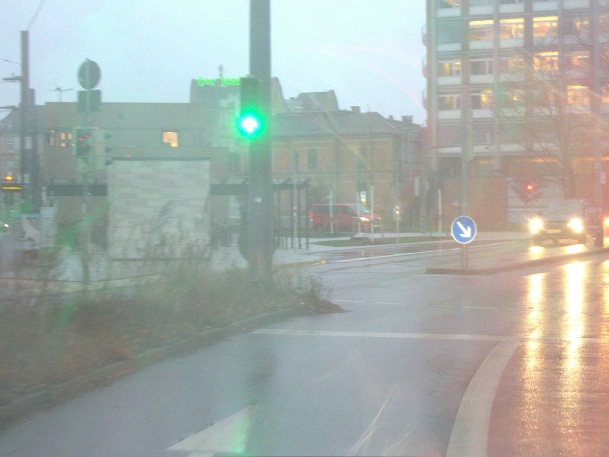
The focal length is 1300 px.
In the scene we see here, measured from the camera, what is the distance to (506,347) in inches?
1107

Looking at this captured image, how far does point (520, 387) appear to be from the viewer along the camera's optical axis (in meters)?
27.9

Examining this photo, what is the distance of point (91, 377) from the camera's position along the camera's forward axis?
1060 centimetres

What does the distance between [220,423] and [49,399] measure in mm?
1388

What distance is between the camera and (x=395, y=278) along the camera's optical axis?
93.2 feet

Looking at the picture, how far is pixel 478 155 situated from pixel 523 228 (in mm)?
1841

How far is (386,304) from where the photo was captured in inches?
1121

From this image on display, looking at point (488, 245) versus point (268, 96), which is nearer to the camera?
point (268, 96)

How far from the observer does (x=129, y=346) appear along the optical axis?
1195 cm

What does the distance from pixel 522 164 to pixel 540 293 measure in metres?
2.77

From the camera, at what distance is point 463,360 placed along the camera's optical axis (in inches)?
1112

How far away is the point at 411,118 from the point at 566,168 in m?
3.48

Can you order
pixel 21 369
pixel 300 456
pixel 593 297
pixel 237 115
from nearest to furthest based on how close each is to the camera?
1. pixel 300 456
2. pixel 21 369
3. pixel 237 115
4. pixel 593 297

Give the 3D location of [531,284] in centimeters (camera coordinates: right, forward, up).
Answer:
(488, 2806, -119)

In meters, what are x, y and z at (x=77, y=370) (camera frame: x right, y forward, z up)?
(-1.82, 10.45, -1.13)

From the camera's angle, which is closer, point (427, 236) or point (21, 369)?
point (21, 369)

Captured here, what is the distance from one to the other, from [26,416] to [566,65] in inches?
823

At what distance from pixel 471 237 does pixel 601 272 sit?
2.86 metres

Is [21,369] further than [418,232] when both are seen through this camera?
No

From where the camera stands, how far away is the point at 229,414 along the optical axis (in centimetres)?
950

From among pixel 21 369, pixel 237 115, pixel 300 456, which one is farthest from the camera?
pixel 237 115

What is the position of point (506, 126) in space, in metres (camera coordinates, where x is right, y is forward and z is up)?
(4.35, 28.06, 2.18)

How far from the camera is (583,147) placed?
2784 cm
